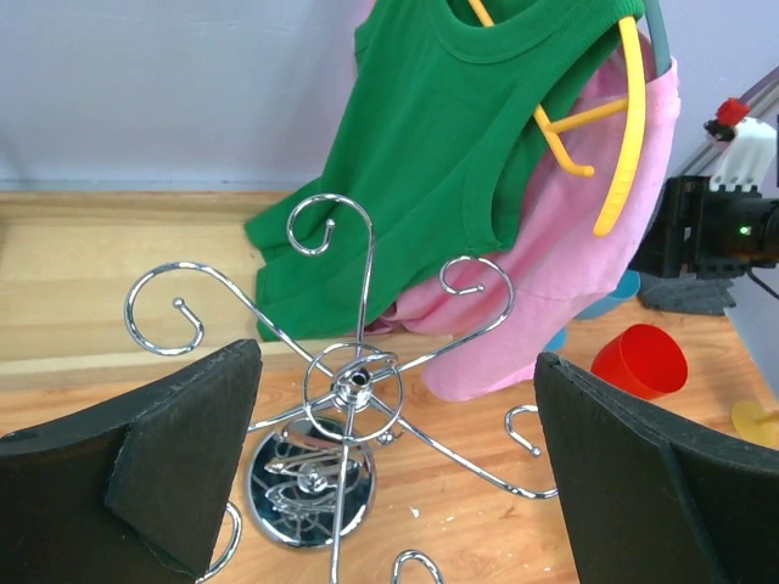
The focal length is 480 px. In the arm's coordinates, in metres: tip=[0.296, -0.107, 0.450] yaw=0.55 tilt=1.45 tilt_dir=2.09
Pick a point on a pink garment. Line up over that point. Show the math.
Pink garment: pixel (561, 268)
Going straight down, the gripper lands at: (307, 527)
Error right in the picture ≈ 0.134 m
Error up in the picture ≈ 0.127 m
Picture right, in the arm's axes = (cos(yaw), sin(yaw)) = (cos(0.55), sin(0.55)) = (0.853, 0.523)
Picture up, in the arm's axes = (-sin(yaw), cos(yaw)) = (-0.523, 0.853)
Move = error right × picture right + error up × picture up = 0.134 × (0.853, 0.523) + 0.127 × (-0.523, 0.853) = (0.048, 0.178) m
Target = tip + move = (0.296, -0.107) + (0.048, 0.178) = (0.344, 0.071) m
Length of the move = √(0.048² + 0.178²) = 0.184 m
Lined up before moving (within 0.02 m)? 0.184 ≥ 0.02, so no
